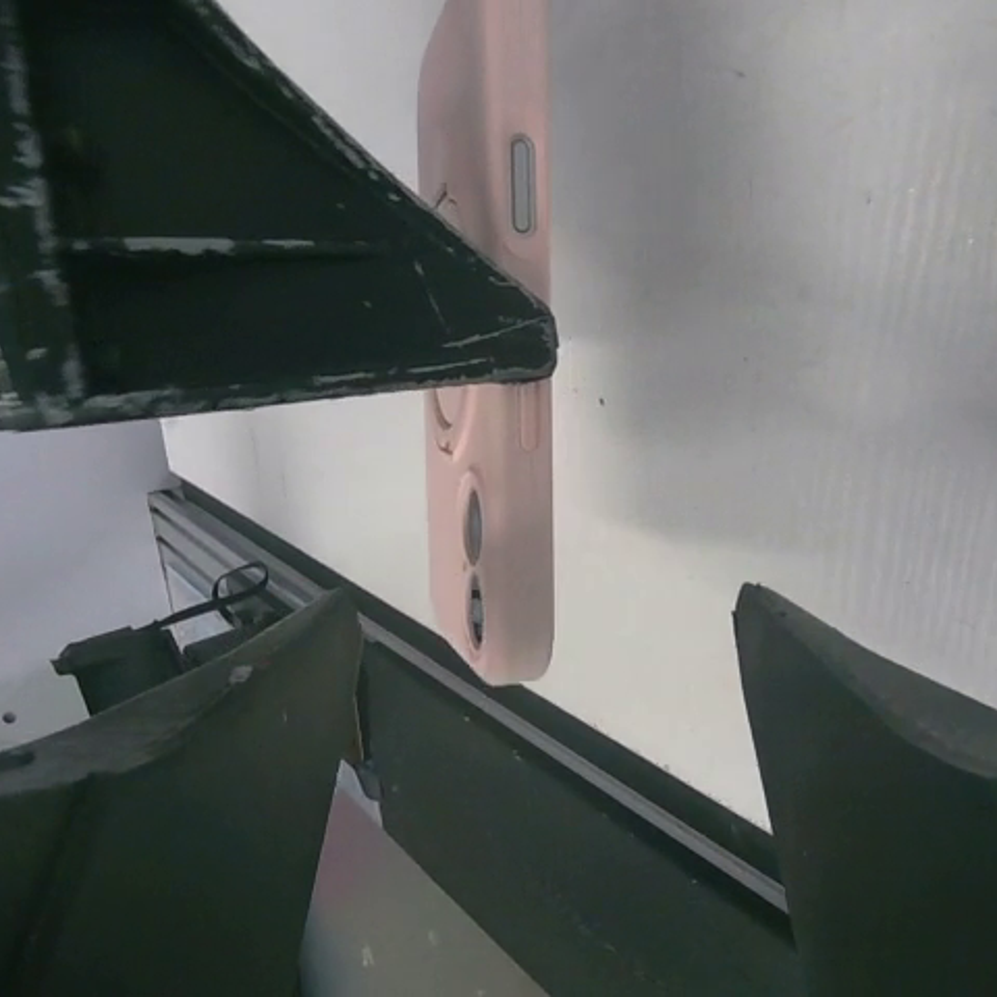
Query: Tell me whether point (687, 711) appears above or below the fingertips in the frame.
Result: Below
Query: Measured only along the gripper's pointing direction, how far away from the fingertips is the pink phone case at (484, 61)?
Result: 0.070 metres
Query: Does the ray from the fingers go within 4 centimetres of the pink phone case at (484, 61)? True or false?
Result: False
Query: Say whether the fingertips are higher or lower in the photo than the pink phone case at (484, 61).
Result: Lower
